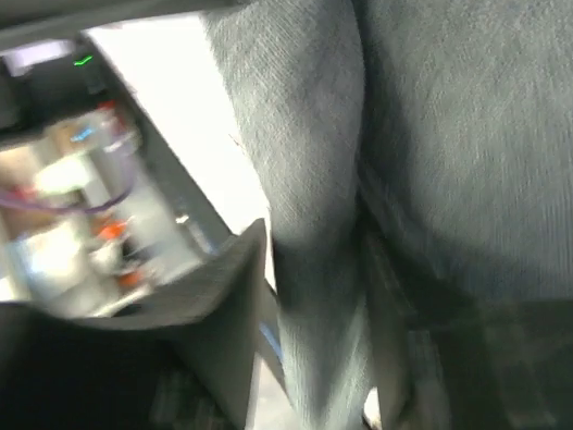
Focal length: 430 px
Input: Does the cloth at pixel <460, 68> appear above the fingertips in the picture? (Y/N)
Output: Y
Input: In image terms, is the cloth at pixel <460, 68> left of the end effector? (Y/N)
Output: N
